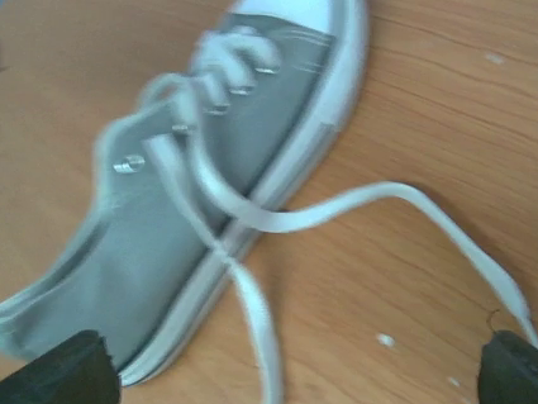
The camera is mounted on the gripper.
Prompt: Can you confirm the shoe near (222, 138) lies to the right of the end effector?
A) No
B) Yes
Response: A)

Prompt: Forward gap along the gripper's pointing direction between gripper tips and the shoe near (222, 138)?
A) 2.8 inches
B) 5.8 inches
Response: B)

